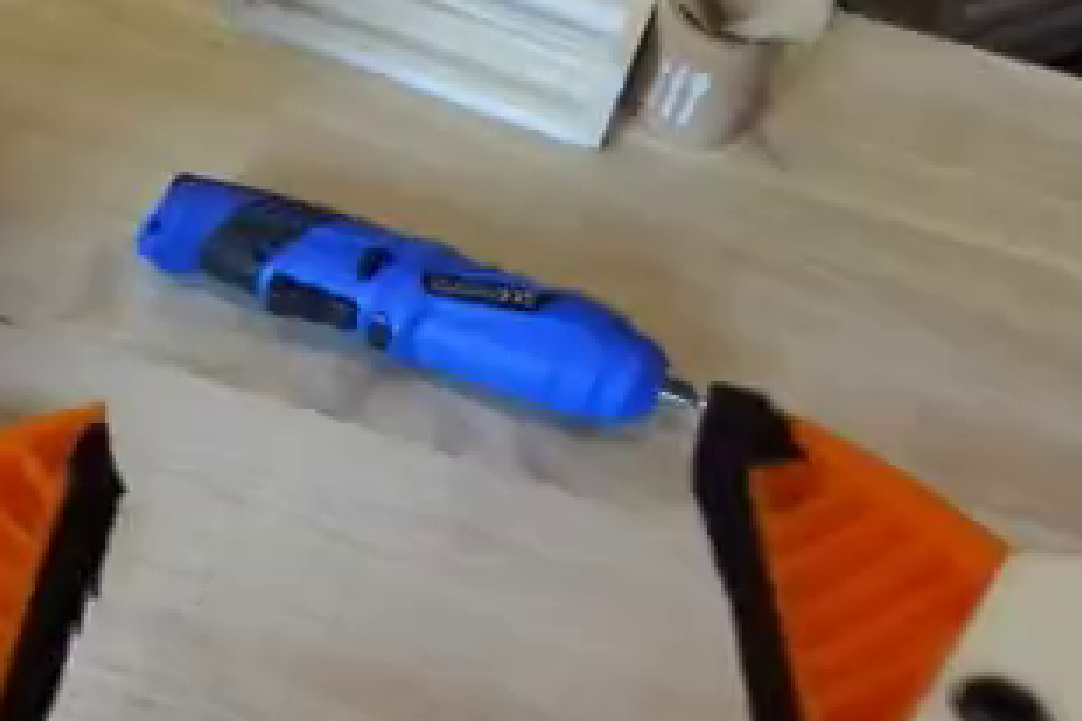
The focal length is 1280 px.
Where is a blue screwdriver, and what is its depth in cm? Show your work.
Location: (411, 302)
Edge pixels: (398, 366), (444, 242)
Span in the image = √((444 - 398)² + (366 - 242)²) = 132 px
Real span ≈ 5.0 cm
Depth = focal length × real span / span in the image = 1280 × 5.0 / 132 = 48.5 cm
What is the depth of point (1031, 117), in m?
0.61
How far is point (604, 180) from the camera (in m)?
0.57
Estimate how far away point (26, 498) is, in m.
0.15
